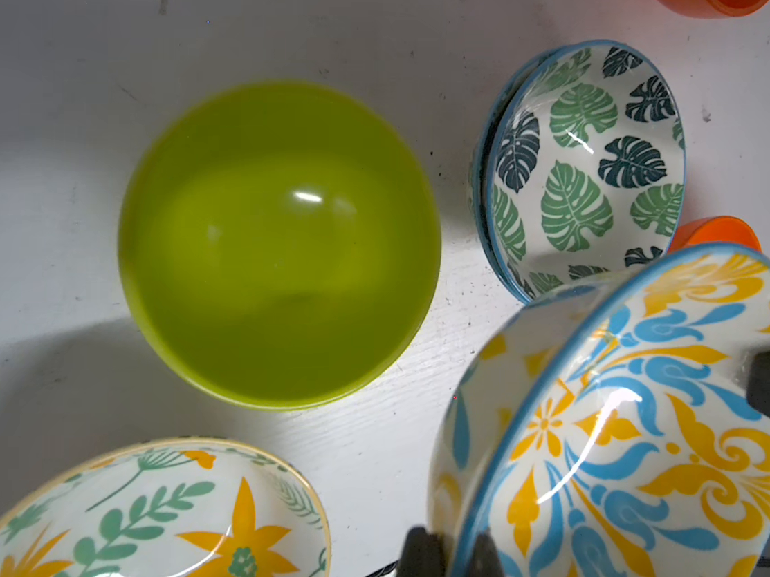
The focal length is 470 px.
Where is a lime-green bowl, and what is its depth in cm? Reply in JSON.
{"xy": [279, 243], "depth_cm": 20.6}
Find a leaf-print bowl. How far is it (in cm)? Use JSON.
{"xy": [584, 171], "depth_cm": 25.0}
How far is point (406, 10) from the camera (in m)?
0.22
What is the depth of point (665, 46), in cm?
31.2
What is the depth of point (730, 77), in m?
0.35
